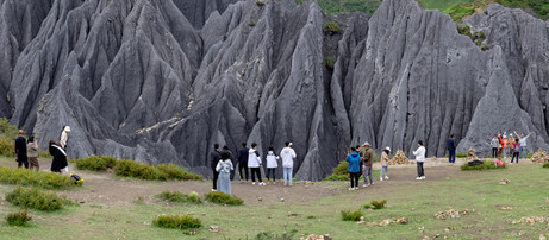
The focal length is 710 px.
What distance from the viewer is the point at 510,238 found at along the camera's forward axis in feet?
52.6

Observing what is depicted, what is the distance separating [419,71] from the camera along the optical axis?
58.2 metres

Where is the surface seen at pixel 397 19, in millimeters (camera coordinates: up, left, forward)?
(9182, -11203, 64125)

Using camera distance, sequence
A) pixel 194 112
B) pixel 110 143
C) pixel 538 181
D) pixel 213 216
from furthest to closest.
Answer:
pixel 194 112 → pixel 110 143 → pixel 538 181 → pixel 213 216

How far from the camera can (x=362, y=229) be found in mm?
18648

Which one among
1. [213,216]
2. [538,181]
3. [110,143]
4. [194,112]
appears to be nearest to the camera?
[213,216]

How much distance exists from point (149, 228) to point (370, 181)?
13.1 m

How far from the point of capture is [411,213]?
20787 mm

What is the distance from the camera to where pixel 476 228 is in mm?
17592

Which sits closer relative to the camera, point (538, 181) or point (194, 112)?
point (538, 181)

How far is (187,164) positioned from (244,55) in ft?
50.9

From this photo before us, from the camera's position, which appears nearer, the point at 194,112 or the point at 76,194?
the point at 76,194

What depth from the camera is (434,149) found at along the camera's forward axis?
185ft

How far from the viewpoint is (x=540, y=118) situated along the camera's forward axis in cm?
5662

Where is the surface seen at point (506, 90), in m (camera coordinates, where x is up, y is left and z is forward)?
(2.18, -17.37, 52.67)

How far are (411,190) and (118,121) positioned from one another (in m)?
49.7

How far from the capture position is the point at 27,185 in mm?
22011

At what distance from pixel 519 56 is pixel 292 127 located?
2096cm

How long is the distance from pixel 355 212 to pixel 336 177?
42.3 ft

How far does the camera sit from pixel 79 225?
17.6 meters

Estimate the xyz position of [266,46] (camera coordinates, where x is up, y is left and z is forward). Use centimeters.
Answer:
(725, 82, 6981)

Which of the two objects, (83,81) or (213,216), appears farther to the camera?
(83,81)

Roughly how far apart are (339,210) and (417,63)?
38.1m
